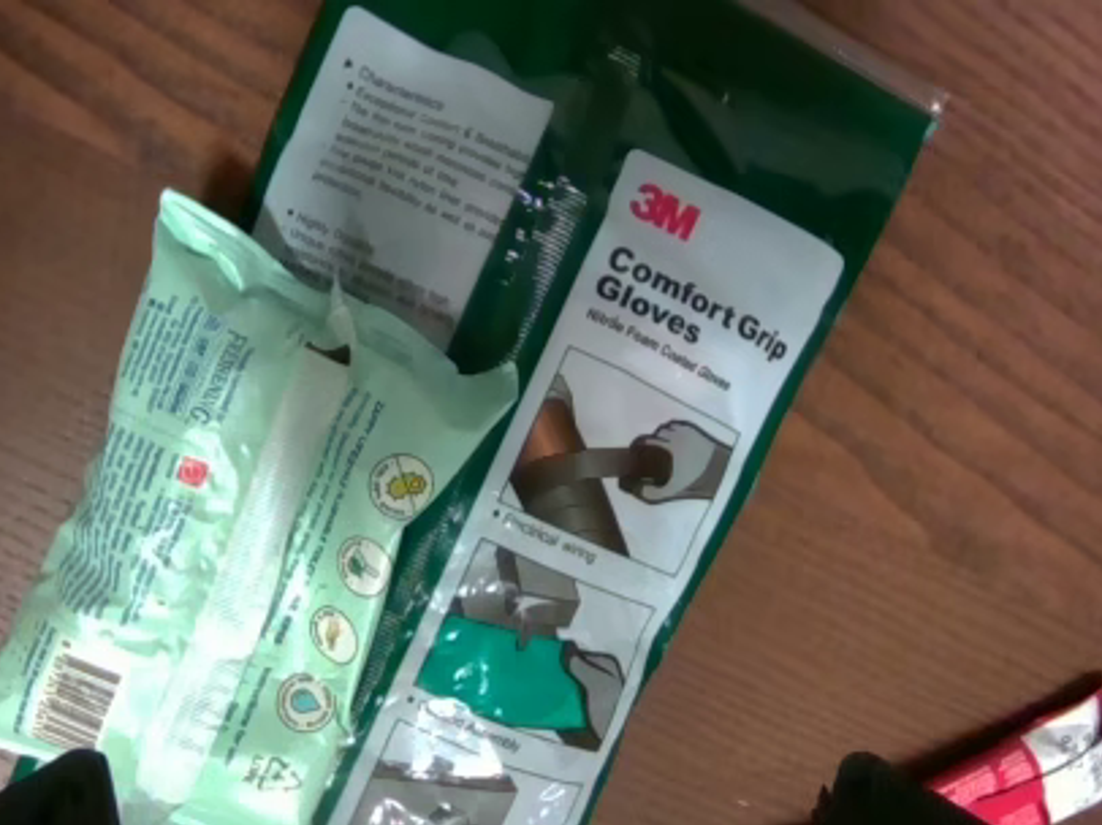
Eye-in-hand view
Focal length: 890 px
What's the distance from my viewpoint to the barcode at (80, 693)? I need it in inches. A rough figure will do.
7 in

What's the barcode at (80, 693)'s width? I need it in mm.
14 mm

